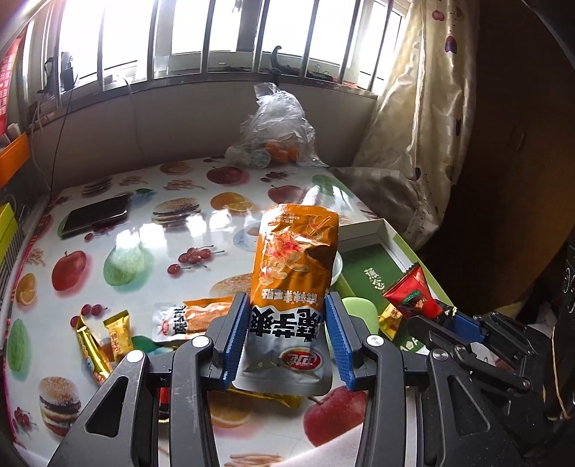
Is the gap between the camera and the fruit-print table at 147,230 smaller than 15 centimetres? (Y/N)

N

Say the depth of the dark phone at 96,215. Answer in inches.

12.4 inches

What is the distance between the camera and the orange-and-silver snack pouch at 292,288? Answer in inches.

4.6 inches

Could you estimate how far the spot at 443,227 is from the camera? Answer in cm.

81.4 centimetres

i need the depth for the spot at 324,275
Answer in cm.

12.6 centimetres

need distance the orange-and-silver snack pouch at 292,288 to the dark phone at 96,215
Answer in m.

0.420 metres

